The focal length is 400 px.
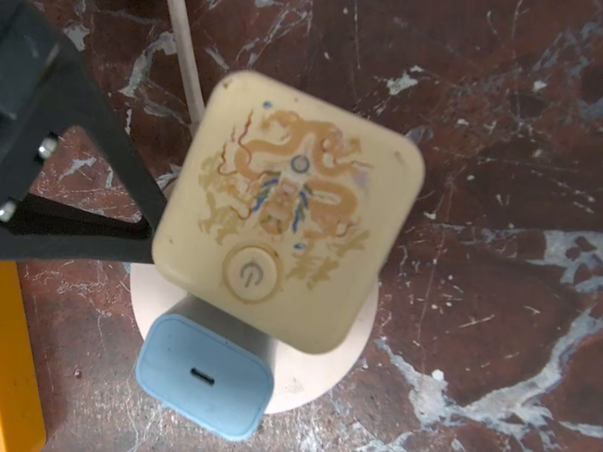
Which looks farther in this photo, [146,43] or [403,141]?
[146,43]

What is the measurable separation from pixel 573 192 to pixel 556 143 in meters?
0.020

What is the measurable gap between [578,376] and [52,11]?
0.285 metres

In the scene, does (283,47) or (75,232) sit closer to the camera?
(75,232)

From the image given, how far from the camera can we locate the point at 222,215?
104 millimetres

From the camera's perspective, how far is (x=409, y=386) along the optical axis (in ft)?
0.647

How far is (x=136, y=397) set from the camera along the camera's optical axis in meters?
0.193

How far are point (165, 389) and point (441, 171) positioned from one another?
0.142m

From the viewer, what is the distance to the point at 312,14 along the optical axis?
18.9 cm

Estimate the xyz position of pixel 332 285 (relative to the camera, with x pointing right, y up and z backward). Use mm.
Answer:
(7, -14, -106)

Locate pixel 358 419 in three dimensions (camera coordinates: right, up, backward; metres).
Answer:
(0.024, -0.084, -0.197)

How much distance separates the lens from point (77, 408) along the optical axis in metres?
0.192

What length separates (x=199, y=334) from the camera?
4.79 inches

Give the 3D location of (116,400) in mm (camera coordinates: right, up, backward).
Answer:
(-96, -85, -193)

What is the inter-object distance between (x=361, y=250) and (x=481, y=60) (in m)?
0.125

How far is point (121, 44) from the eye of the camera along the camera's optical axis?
186mm

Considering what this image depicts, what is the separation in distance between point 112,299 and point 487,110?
0.187 m

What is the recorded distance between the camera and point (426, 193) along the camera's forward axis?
7.64 inches

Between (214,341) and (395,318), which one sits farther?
(395,318)

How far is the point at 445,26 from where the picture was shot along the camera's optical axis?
7.55 inches

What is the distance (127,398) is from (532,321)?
0.189 metres
